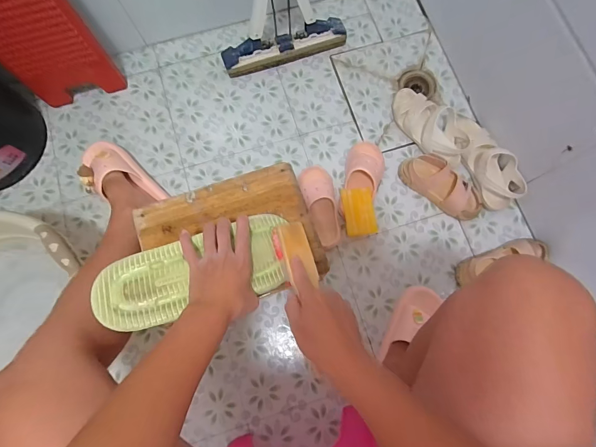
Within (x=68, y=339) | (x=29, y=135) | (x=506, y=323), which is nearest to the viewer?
(x=506, y=323)

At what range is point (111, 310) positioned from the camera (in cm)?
40.9

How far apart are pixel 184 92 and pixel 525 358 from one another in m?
0.917

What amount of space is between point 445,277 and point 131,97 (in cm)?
91.5

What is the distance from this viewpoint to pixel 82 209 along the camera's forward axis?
0.811 metres

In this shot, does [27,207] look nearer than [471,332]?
No

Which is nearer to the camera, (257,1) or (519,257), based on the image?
(519,257)

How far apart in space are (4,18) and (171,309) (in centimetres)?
69.2

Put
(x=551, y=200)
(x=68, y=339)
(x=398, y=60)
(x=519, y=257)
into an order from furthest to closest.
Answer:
(x=398, y=60) > (x=551, y=200) > (x=68, y=339) > (x=519, y=257)

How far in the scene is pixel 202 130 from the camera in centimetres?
85.7

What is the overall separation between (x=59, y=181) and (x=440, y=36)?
1.089 meters

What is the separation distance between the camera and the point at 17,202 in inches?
32.39

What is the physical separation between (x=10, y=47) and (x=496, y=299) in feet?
3.263

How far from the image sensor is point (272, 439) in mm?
681

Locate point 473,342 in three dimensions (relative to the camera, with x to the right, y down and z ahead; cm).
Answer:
(18.2, 12.3, 33.0)

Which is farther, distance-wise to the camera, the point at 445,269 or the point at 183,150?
the point at 183,150

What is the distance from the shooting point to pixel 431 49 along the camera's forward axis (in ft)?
3.029

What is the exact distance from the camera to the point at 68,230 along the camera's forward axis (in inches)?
31.88

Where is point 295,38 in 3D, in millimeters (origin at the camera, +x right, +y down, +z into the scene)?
(-5, -485, 864)

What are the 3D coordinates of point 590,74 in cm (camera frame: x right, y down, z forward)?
(50.9, -25.9, 55.7)

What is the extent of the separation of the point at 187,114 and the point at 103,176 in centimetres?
26.6

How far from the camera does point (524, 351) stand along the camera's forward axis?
0.985 feet

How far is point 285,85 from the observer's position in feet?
2.925
